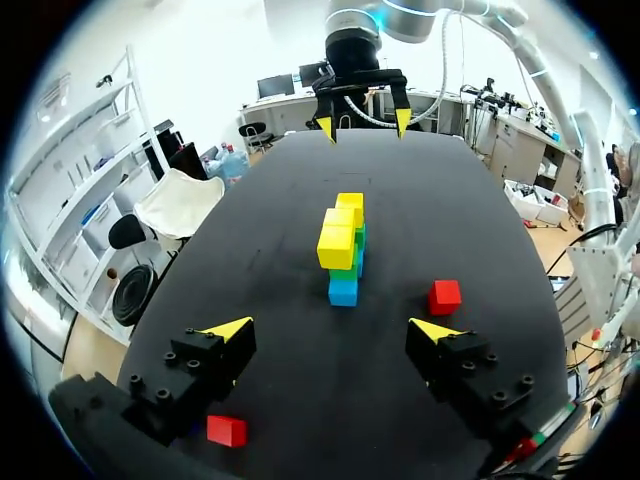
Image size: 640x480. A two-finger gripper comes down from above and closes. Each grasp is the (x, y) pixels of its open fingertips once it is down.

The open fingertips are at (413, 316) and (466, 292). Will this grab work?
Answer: Yes

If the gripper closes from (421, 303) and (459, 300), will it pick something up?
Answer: Yes

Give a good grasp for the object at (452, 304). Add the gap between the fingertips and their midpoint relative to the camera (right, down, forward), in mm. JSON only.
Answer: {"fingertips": [[436, 278], [443, 328]], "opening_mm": 69, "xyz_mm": [133, 69, 222]}

